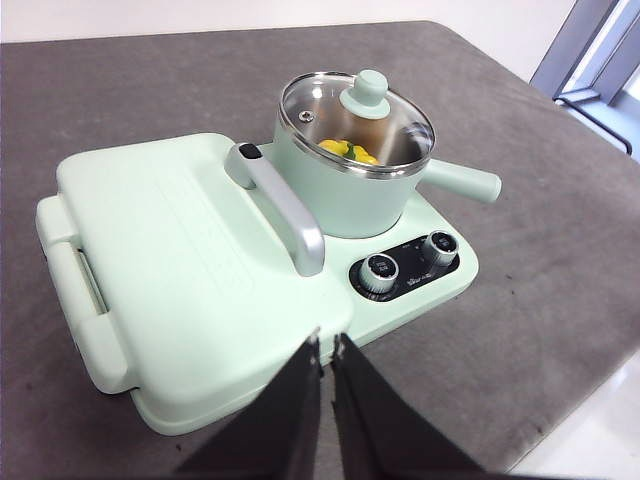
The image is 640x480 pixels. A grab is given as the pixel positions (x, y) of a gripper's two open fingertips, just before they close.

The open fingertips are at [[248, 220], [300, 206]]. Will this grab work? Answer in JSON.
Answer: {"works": true}

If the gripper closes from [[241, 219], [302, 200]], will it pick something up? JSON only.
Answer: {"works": true}

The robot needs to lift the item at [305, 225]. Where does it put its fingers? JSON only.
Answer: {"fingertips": [[241, 225], [311, 206]]}

